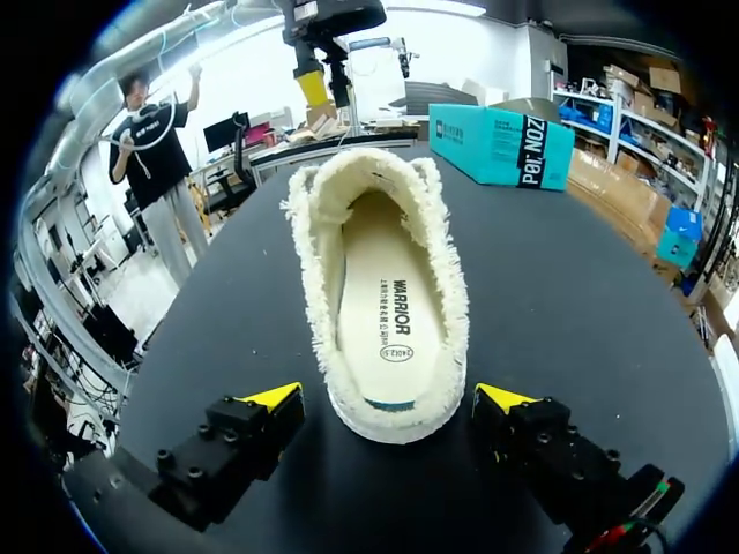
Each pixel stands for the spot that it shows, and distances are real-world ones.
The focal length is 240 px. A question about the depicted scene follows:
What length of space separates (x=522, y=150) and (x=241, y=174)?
209.7 centimetres

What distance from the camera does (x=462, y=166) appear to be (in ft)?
1.40

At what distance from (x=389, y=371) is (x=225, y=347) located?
5.55 inches

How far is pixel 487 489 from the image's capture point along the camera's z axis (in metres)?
0.09

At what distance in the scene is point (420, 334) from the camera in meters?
0.14

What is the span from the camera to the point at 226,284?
0.23 m

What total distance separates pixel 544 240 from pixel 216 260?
42.4 centimetres

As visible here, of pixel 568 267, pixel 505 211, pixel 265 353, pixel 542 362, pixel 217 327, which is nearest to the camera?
pixel 542 362

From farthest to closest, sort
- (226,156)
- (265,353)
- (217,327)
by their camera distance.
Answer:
(226,156)
(217,327)
(265,353)

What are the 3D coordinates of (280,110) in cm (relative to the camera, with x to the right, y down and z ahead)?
(-131.4, -230.8, 217.8)

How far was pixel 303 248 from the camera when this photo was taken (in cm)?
11.6

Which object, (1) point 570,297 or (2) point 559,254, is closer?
(1) point 570,297

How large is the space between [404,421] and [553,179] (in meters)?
0.52

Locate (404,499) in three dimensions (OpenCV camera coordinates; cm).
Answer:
(1.0, 10.5, 9.1)

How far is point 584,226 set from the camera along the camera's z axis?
28.1cm

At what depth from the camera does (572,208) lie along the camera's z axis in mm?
331

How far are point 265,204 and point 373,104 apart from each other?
276.6 centimetres

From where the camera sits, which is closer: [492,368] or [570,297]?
[492,368]

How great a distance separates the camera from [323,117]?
4.096 feet

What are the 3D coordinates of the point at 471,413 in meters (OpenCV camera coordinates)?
(0.051, 0.070, 0.123)

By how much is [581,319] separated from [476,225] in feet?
0.54

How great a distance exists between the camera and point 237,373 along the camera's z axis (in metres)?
0.15

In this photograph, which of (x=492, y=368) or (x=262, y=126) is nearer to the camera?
(x=492, y=368)
